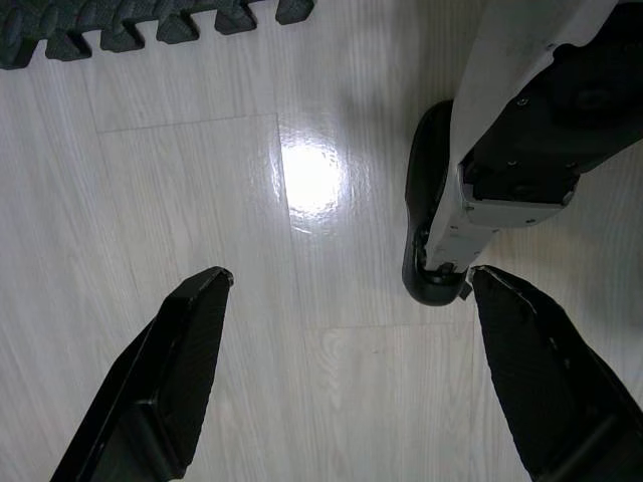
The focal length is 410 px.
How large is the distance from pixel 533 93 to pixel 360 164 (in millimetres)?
312

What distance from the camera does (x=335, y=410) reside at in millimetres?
572

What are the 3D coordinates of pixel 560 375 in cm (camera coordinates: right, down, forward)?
(4.1, 2.4, 7.2)

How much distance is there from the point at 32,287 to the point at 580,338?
0.664m

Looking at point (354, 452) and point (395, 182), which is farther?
point (354, 452)

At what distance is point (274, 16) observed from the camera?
0.416m

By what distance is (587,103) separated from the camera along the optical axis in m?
0.155

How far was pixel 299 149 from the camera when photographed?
0.466 meters

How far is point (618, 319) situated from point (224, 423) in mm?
542

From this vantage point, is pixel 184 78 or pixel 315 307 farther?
pixel 315 307

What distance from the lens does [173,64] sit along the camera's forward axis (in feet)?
1.451

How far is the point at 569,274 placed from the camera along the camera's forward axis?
481 millimetres

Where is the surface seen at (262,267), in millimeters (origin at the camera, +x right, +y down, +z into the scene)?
(-79, 35, 519)

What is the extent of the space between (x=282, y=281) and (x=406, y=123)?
0.795 ft

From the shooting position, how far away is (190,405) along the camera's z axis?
0.260 ft

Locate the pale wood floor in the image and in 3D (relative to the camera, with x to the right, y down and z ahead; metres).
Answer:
(202, 181), at (-0.146, -0.070, 0.488)

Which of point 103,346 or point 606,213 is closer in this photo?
point 606,213

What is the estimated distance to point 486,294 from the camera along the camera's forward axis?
4.14 inches
